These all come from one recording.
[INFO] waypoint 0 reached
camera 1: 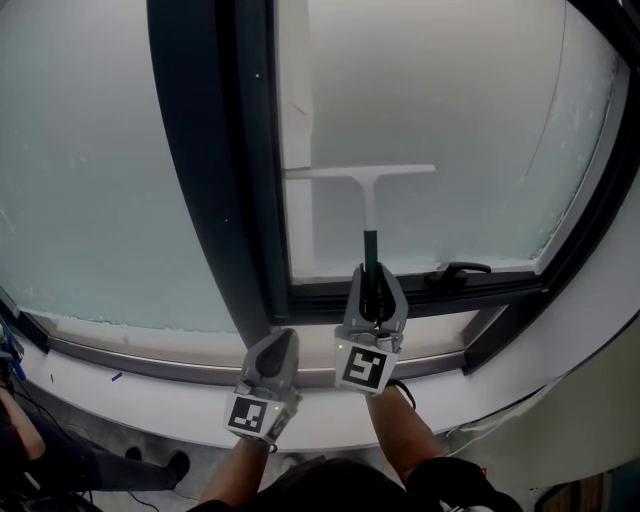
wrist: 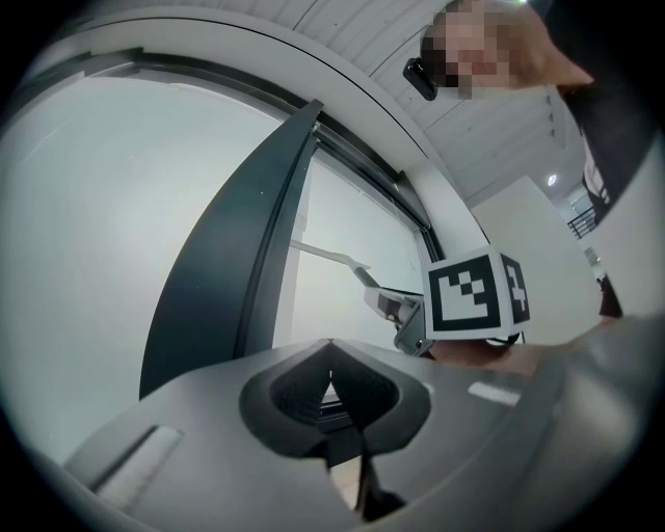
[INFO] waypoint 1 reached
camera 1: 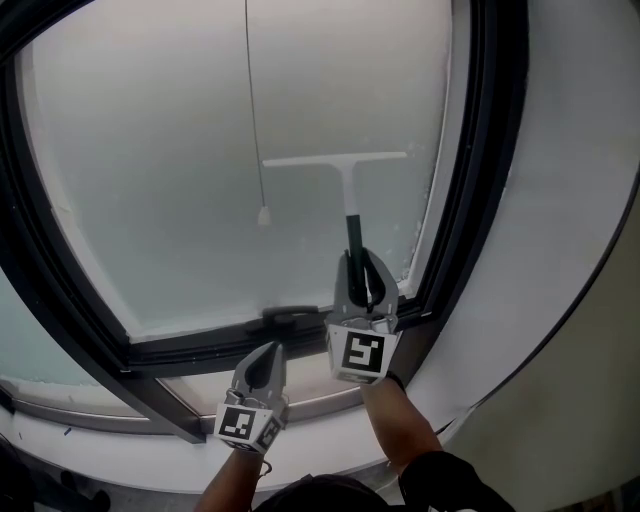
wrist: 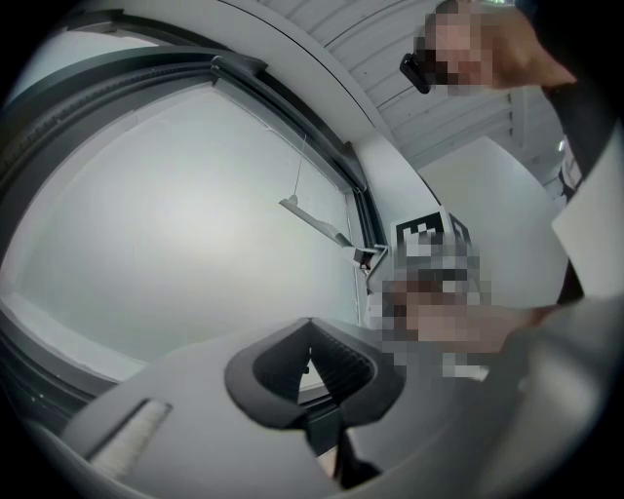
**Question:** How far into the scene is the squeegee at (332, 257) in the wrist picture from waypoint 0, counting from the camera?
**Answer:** approximately 37.1 cm

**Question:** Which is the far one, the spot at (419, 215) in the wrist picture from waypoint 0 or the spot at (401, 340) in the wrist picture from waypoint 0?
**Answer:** the spot at (419, 215) in the wrist picture from waypoint 0

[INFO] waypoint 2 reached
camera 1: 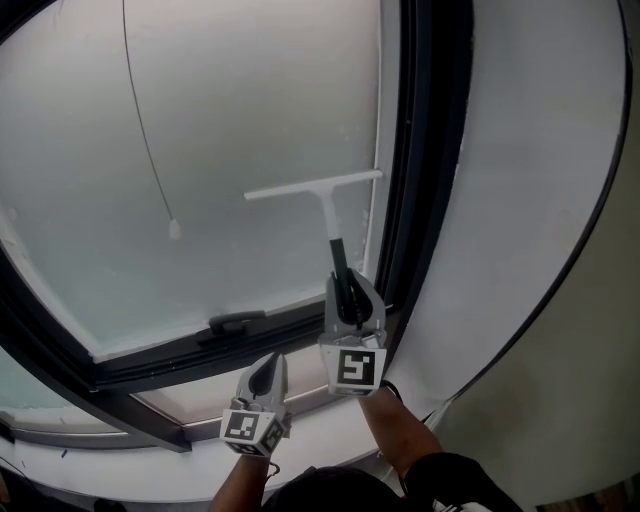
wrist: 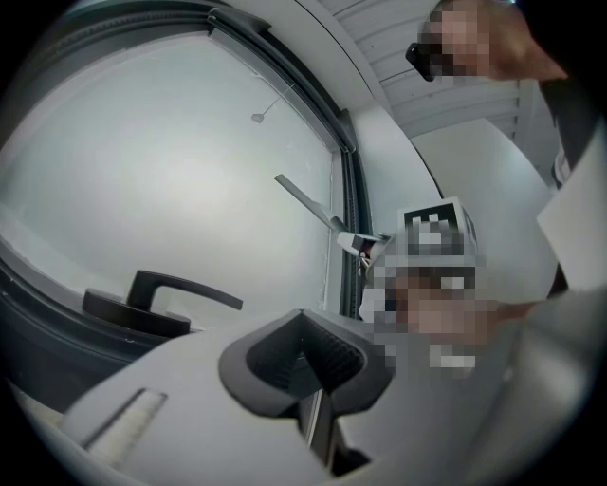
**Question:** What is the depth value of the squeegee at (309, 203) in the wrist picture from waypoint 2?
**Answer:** approximately 33.3 cm

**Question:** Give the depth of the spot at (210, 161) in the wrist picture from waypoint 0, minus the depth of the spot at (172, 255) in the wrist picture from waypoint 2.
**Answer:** 12.5 cm

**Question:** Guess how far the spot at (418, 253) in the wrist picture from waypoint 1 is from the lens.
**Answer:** approximately 12.4 cm

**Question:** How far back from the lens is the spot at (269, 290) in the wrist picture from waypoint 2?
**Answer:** approximately 24.9 cm

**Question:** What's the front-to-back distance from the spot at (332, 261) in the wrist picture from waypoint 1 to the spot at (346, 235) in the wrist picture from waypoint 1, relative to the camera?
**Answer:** approximately 13.6 cm

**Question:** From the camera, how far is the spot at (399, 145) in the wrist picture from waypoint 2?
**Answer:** approximately 49.3 cm

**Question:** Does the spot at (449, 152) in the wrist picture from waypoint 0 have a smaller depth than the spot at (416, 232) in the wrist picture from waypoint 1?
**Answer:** no

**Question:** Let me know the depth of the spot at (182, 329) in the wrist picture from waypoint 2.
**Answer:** approximately 10.8 cm

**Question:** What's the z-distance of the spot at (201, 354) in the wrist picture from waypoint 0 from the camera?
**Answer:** approximately 9.2 cm

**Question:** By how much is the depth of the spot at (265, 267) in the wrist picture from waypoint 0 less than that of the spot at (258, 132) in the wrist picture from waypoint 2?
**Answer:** 10.3 cm

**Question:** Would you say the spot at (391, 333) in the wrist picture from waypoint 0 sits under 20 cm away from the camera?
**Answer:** no

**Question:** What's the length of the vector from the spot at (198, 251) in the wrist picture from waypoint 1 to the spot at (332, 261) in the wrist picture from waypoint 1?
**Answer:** approximately 33.1 cm

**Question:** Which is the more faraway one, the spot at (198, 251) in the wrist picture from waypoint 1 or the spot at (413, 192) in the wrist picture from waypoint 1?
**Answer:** the spot at (413, 192) in the wrist picture from waypoint 1

